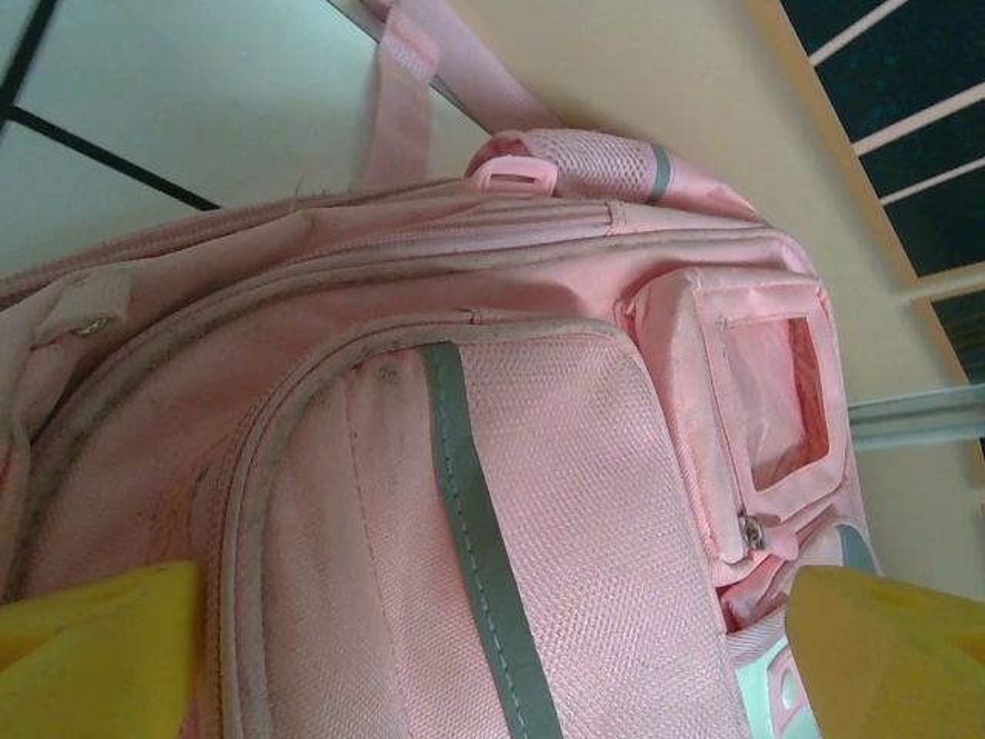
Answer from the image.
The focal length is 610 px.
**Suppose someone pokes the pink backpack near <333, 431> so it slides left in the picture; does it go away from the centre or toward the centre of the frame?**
Away from the centre.

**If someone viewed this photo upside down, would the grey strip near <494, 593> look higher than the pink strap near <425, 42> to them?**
Yes.

